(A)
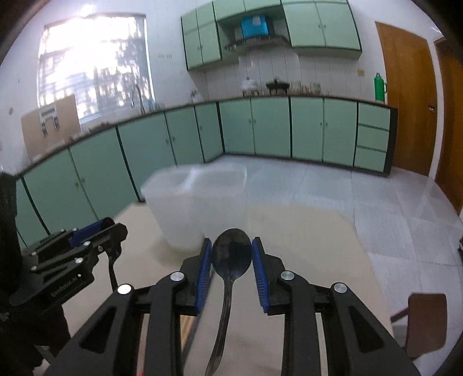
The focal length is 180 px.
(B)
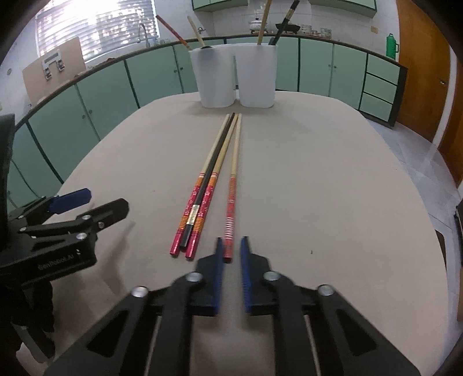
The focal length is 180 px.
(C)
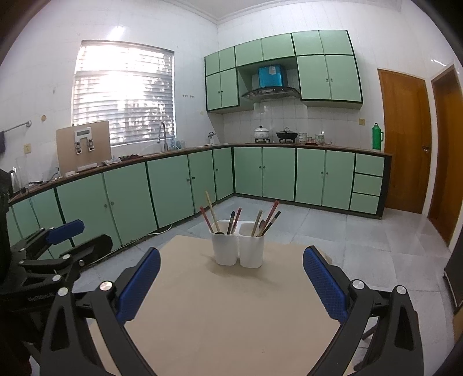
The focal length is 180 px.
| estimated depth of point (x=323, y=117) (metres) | 2.131 |
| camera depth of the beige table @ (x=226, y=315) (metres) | 0.337 |
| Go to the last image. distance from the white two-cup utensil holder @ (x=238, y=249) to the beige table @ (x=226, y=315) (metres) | 0.204 |
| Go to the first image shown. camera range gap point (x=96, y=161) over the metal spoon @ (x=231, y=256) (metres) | 0.922 |
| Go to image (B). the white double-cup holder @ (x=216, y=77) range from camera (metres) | 0.256 |
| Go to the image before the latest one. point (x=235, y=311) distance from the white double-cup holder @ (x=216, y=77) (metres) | 0.323 |
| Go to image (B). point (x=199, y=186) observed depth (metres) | 0.169 |
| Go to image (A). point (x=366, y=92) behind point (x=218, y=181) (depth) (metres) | 1.177 |
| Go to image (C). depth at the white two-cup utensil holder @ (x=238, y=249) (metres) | 0.502 |
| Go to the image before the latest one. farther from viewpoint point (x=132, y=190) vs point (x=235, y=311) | point (x=132, y=190) |
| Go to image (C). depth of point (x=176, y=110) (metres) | 2.210 |
